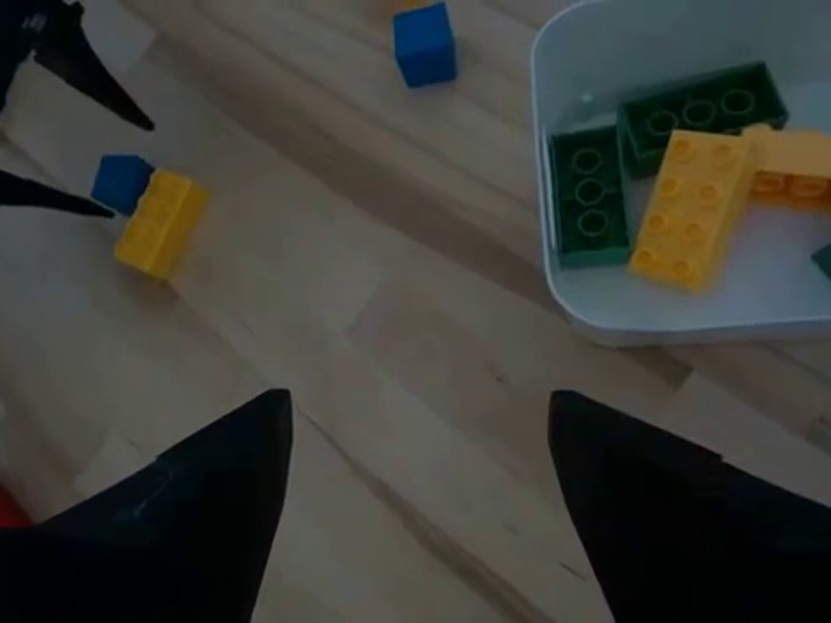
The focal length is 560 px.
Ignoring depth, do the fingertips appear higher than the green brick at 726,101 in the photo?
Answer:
No.
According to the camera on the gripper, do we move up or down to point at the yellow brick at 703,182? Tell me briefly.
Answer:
Should be up.
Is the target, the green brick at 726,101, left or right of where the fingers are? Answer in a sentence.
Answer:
For the green brick at 726,101, it's right.
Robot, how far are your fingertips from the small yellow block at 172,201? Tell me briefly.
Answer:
Something like 29.0 centimetres.
